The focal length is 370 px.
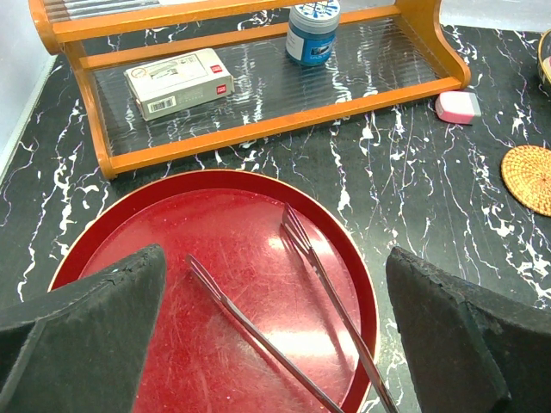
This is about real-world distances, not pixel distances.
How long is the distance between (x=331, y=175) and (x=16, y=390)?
16.03 inches

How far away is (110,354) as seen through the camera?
0.323 ft

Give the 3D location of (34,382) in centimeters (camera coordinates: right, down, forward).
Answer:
(-4.4, 3.2, 6.7)

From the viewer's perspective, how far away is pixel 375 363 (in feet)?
1.085

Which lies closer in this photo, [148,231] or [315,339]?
[315,339]

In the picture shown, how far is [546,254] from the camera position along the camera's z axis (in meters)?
0.418

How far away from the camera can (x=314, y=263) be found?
0.385 meters

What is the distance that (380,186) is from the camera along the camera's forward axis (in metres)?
0.446

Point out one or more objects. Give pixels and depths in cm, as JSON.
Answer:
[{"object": "blue can", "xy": [310, 29], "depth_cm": 46.7}, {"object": "white box", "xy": [180, 82], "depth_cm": 43.4}, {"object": "red tray", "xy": [138, 207], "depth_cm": 39.7}, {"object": "pink block", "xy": [456, 107], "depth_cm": 49.3}]

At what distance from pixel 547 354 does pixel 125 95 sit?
1.645 feet

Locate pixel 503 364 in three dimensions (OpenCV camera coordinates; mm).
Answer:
(46, 32, 73)

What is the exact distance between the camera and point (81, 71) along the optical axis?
0.406 m

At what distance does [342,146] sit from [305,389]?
28.4 centimetres

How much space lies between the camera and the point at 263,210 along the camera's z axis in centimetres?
41.4

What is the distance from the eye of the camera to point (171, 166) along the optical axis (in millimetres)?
437

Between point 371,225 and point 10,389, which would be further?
point 371,225

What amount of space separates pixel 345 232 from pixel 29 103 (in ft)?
1.401
